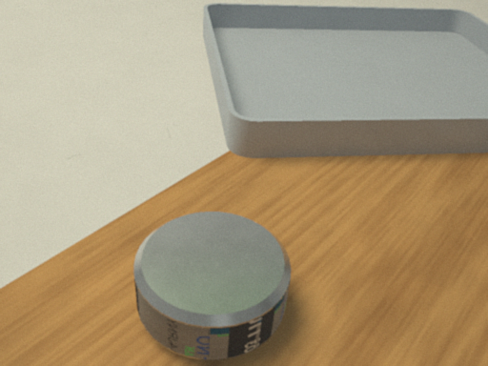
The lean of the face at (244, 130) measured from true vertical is 0°.
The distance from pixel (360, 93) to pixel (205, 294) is 337 mm.
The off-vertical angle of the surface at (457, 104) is 90°.
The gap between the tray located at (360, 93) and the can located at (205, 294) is 111 mm.
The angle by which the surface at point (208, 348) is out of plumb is 0°.
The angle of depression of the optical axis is 36°.
